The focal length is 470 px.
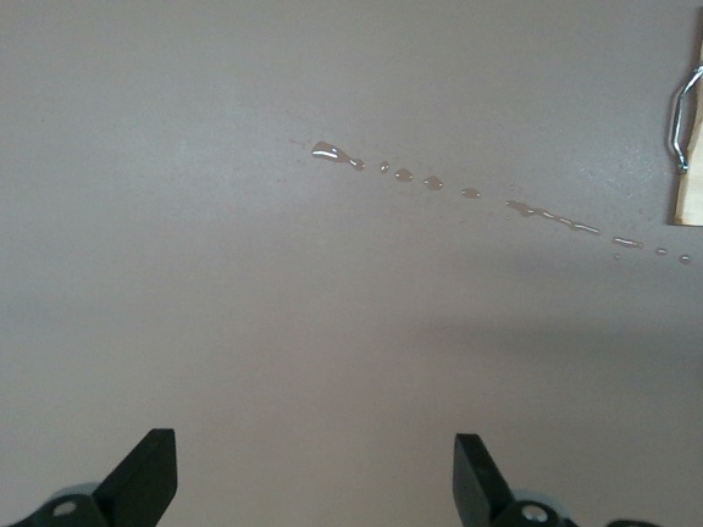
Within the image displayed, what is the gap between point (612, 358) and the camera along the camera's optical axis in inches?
23.08

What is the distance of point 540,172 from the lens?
56.7 centimetres

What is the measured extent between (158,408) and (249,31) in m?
0.499

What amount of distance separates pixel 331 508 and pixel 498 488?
1.937 feet

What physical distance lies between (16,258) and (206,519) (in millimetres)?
441

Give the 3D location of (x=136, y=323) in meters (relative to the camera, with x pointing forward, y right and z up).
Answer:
(0.621, -0.287, -0.081)

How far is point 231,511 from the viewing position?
2.105 ft

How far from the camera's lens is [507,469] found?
608 mm

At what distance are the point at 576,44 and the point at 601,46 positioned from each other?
0.090ft

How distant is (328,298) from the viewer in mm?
601

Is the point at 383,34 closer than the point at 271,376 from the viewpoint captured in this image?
Yes

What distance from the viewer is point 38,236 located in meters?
0.614

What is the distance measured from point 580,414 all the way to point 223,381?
0.463 metres

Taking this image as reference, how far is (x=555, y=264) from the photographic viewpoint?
1.898 ft

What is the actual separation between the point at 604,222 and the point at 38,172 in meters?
0.710

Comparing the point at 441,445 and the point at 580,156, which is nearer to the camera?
the point at 580,156

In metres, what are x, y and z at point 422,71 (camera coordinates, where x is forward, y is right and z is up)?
(0.562, 0.083, 0.225)

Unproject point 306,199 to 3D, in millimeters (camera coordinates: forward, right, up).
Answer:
(588, -55, 79)

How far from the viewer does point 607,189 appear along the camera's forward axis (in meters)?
0.564

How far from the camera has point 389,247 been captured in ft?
1.931
